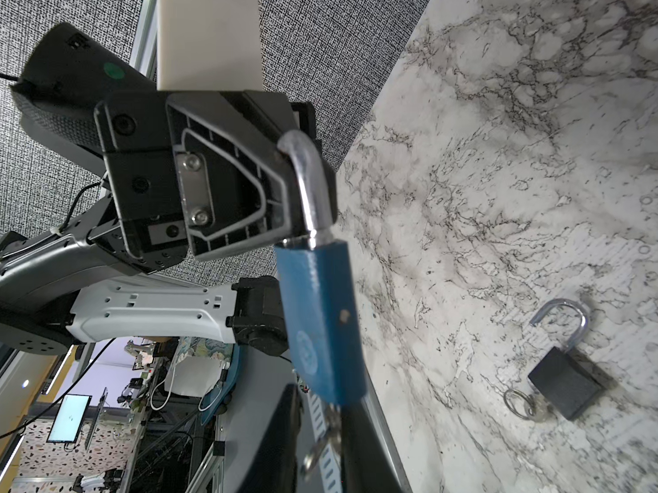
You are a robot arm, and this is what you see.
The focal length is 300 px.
Find the depth of the spot at (x=499, y=302). Measure in m. Format: JSON -> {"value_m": 0.260}
Find the depth of the spot at (x=310, y=236). Measure in m. Format: JSON -> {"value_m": 0.071}
Find the depth of the spot at (x=657, y=334). Measure in m. Format: JSON -> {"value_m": 0.179}
Find the depth of the spot at (x=352, y=79). Measure in m. Format: JSON -> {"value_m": 0.593}
Find the depth of the spot at (x=571, y=114). Measure in m. Format: JSON -> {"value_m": 0.249}
Find the depth of the spot at (x=276, y=83). Measure in m. Format: JSON -> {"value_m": 0.566}
How far does the camera sit from the spot at (x=291, y=306)? Measure in m. Format: JSON -> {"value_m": 0.081}
Please give distance of the spot at (x=657, y=334) from the spot at (x=291, y=306). Measure in m. Format: JSON -> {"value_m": 0.224}
